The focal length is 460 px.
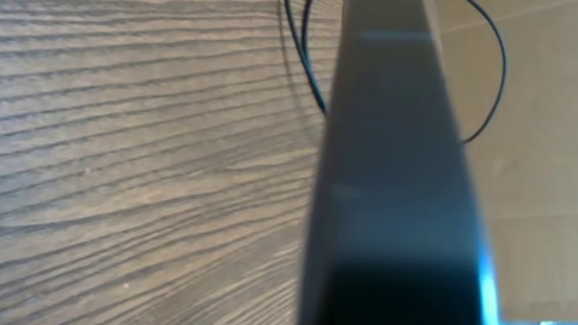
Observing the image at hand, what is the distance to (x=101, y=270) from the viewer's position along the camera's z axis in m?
0.217

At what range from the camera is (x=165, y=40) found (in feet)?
0.882

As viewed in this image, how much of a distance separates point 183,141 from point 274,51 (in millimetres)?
127

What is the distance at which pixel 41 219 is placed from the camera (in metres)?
0.198

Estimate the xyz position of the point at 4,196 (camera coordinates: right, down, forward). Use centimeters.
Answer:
(-10.7, 1.3, 18.8)

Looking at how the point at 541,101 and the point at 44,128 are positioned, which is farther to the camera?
the point at 541,101

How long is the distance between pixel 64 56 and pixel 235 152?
11.7 centimetres

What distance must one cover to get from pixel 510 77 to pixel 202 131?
0.747 metres

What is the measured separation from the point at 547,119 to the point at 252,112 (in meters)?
0.706

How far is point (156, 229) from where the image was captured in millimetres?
245

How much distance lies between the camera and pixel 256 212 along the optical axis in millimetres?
316

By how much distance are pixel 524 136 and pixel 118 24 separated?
80.2 centimetres

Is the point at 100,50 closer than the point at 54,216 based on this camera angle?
No

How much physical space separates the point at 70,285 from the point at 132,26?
5.20 inches

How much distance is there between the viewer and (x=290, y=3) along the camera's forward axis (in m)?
0.391

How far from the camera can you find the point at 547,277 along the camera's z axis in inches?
33.22

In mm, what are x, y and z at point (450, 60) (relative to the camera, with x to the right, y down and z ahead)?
(326, -206, 900)

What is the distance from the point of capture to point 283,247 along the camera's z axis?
0.336 m

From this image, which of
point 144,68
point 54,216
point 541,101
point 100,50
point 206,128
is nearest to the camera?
point 54,216

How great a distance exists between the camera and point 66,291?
202 mm

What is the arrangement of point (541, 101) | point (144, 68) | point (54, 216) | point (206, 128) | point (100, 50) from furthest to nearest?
point (541, 101), point (206, 128), point (144, 68), point (100, 50), point (54, 216)

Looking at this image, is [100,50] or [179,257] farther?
[179,257]

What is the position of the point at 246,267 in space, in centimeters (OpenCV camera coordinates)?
(-2.6, 6.7, 30.0)
